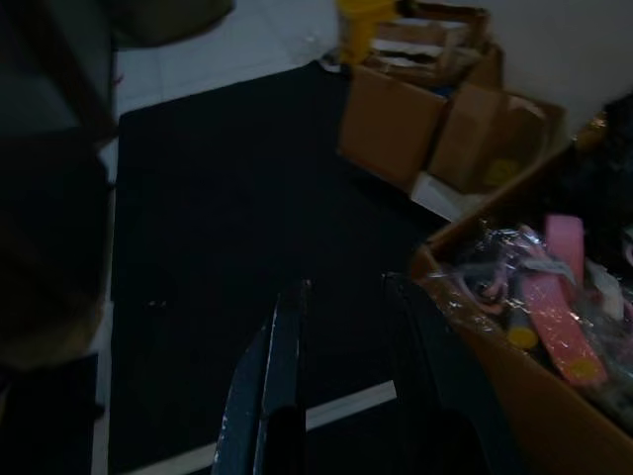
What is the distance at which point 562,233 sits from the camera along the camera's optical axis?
20.52 inches

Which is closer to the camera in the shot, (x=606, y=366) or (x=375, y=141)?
(x=606, y=366)

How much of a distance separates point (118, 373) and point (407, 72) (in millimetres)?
881

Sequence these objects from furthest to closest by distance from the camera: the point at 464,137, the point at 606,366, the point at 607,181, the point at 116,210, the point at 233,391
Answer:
the point at 116,210, the point at 464,137, the point at 607,181, the point at 606,366, the point at 233,391

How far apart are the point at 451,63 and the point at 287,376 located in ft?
3.110

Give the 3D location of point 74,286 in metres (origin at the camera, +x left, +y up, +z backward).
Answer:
(0.541, -0.123, -0.896)

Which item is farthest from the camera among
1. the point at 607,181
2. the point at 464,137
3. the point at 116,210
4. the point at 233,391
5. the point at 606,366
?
the point at 116,210

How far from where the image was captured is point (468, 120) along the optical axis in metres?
0.798

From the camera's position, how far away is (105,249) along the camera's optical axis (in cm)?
105.0

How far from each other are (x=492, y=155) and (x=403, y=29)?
1.095 ft

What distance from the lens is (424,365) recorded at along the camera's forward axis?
7.7 centimetres

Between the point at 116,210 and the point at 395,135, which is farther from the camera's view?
the point at 116,210

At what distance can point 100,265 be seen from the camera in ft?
3.323

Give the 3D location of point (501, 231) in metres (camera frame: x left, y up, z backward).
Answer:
(-0.267, 0.000, -0.587)

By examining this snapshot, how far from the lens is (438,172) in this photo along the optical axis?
2.891ft

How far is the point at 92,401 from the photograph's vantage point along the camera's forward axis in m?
0.804

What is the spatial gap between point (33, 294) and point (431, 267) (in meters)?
0.769

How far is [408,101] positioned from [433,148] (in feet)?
0.385

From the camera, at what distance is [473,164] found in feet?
2.700

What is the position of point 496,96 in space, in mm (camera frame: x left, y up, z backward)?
(-337, 255, -768)

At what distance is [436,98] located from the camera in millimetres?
832

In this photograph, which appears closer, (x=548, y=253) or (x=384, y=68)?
(x=548, y=253)
